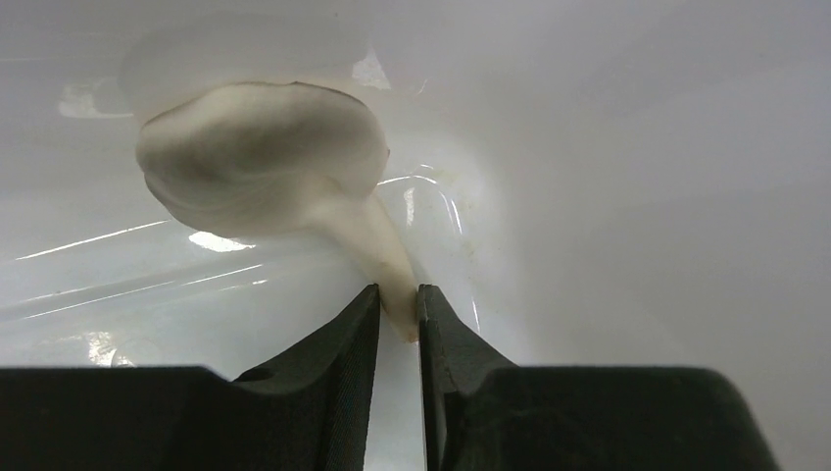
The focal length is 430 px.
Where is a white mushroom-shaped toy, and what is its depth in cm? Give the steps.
Pixel: (264, 156)
Edges: (279, 232), (351, 96)
Span in pixels = sqrt((351 - 279)**2 + (232 - 96)**2) = 154 px
Real span ~ 5.1 cm
Distance from the camera = focal length * real span / span in pixels = 430 * 5.1 / 154 = 14.2 cm
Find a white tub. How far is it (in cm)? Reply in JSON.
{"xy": [604, 190], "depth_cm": 17.3}
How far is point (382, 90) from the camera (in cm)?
14.9
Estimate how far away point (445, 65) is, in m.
0.155
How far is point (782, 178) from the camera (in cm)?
19.8
